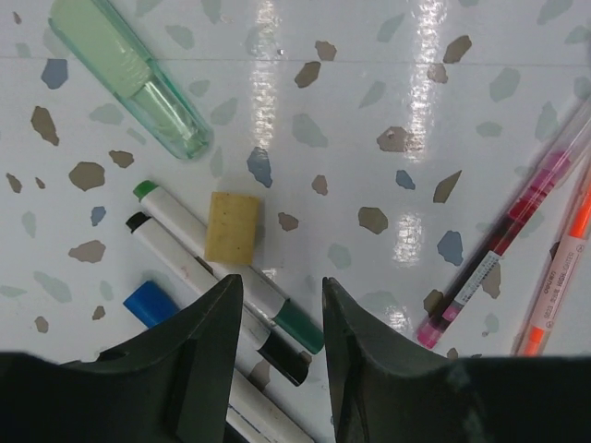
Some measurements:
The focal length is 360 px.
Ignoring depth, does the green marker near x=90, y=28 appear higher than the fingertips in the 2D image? Yes.
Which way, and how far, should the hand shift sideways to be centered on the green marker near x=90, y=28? Centering the tool tip on the green marker near x=90, y=28 calls for a sideways translation of 8 cm to the left.
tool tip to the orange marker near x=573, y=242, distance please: The orange marker near x=573, y=242 sits 14 cm from the gripper's fingertips.
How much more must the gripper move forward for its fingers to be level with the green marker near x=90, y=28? The fingertips would come level with the green marker near x=90, y=28 after a forward move of 8 cm.
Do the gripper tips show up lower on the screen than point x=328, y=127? Yes.
